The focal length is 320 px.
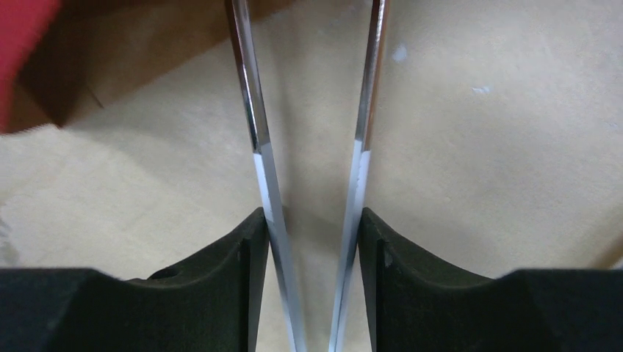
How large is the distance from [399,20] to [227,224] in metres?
0.123

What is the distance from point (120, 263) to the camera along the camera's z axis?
7.01 inches

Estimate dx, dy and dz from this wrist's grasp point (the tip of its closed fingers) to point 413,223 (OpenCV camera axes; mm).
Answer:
(47, 5, 1)

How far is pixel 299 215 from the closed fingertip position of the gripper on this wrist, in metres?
0.010

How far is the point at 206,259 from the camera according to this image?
8.5cm

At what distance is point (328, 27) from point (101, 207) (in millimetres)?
149

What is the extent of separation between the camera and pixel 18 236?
0.181 meters

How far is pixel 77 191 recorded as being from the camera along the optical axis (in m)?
0.167

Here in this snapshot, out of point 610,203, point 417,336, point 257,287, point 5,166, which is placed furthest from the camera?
point 5,166

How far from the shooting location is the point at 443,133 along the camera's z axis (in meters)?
0.137

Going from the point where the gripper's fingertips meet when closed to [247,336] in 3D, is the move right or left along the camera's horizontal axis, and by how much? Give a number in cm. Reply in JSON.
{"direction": "left", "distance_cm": 2.0}

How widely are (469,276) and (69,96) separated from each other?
18.6 centimetres

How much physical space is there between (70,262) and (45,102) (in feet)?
0.301

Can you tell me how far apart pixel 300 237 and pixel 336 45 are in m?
0.091

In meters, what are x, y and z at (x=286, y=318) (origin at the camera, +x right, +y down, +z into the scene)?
(-0.017, 0.074, 0.169)

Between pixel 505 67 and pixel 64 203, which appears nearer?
pixel 505 67

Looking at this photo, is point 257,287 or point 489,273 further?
point 489,273

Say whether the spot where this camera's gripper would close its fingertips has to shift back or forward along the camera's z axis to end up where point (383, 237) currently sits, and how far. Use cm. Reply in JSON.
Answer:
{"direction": "back", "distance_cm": 4.6}

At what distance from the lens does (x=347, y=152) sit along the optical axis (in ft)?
0.474

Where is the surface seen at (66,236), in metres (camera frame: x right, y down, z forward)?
(-0.142, 0.032, 0.177)

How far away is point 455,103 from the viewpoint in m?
0.133

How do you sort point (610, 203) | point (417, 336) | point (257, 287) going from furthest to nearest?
point (610, 203) → point (257, 287) → point (417, 336)

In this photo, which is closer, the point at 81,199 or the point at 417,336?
the point at 417,336

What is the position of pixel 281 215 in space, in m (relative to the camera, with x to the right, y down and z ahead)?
(-0.017, 0.016, 0.150)

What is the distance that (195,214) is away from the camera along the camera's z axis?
0.535ft

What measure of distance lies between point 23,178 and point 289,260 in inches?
5.92

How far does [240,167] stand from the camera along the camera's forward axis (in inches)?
6.00
